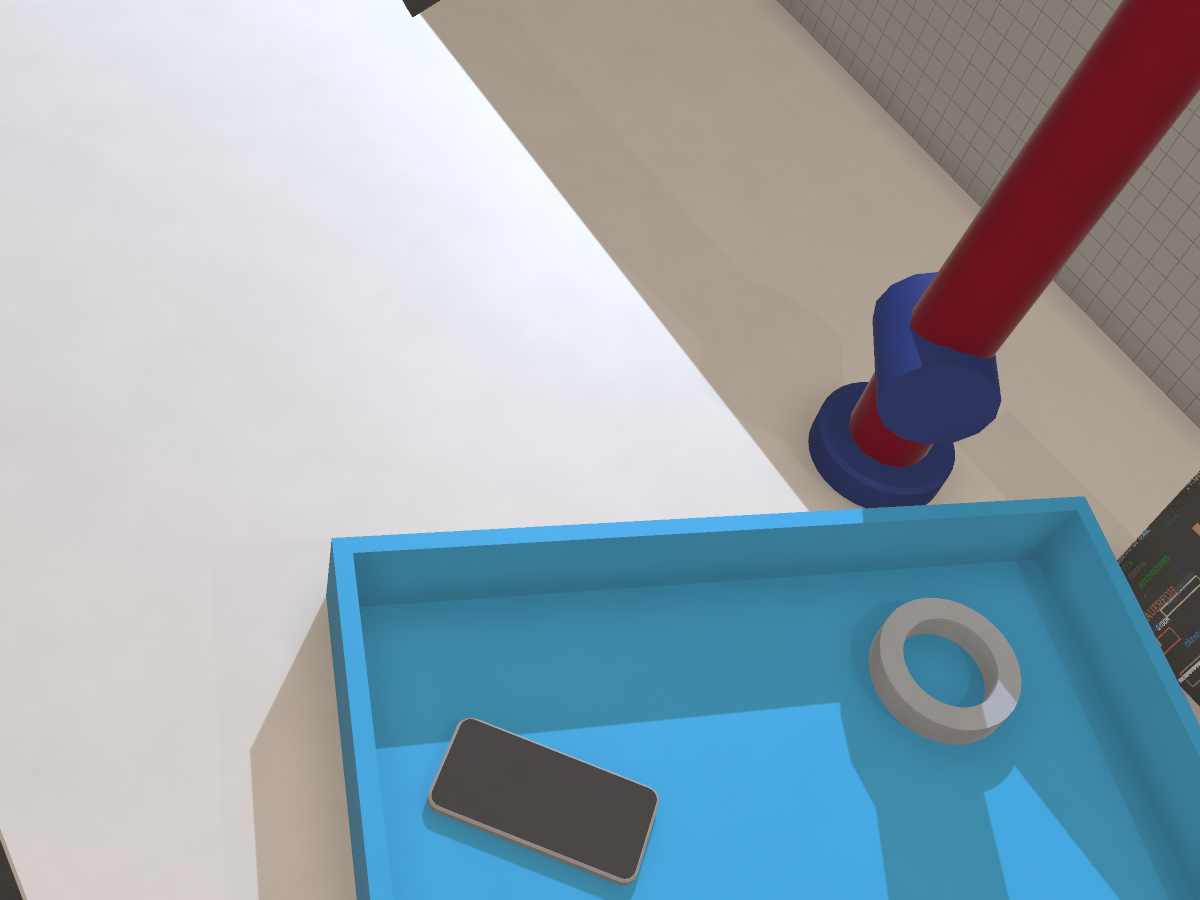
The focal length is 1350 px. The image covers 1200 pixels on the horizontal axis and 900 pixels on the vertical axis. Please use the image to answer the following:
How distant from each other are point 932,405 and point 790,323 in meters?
0.243

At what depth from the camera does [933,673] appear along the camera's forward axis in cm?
104.0

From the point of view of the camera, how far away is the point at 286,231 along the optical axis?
118.8 centimetres

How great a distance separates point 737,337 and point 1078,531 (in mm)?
341

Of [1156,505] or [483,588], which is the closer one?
[483,588]

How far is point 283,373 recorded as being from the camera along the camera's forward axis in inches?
42.92

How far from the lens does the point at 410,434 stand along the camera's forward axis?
107.9cm

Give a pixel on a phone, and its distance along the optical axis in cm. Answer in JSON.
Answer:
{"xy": [544, 800], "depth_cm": 90.1}

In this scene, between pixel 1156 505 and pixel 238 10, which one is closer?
pixel 1156 505

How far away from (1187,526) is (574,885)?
53.6 cm

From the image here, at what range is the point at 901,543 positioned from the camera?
1.061 meters

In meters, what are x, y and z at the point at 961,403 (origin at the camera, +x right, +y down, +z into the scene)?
(0.277, -0.036, 1.031)

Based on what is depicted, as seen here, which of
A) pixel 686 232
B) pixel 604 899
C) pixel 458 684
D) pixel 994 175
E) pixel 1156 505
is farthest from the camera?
pixel 994 175

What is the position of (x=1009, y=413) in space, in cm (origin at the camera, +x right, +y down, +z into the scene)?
(37.6, -3.4, 123.8)

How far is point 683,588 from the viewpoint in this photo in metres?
1.039

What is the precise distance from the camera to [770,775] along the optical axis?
957 millimetres

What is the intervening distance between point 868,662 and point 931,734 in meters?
0.072

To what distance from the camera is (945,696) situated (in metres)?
1.029
